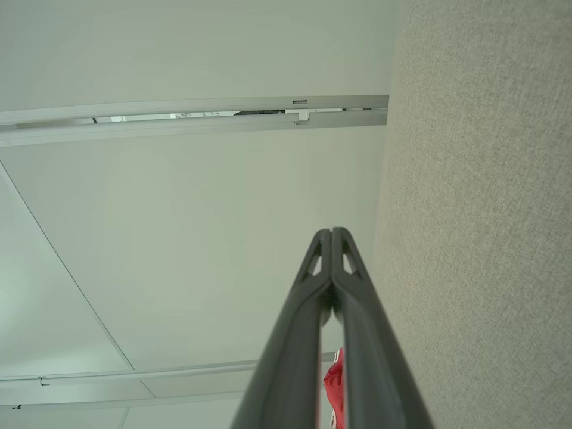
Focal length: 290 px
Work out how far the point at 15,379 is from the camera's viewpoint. The point at 15,379 sits about 128.0 centimeters away.
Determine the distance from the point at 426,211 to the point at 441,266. They're about 5.4 centimeters apart.
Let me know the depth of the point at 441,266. It's about 24.8 centimeters away.
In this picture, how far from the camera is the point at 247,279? Roughly 99.3 centimeters.
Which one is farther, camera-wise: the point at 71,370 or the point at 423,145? The point at 71,370 lies farther out.
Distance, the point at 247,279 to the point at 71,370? Just about 87.4 centimeters.
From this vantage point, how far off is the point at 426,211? About 27.0 centimeters.
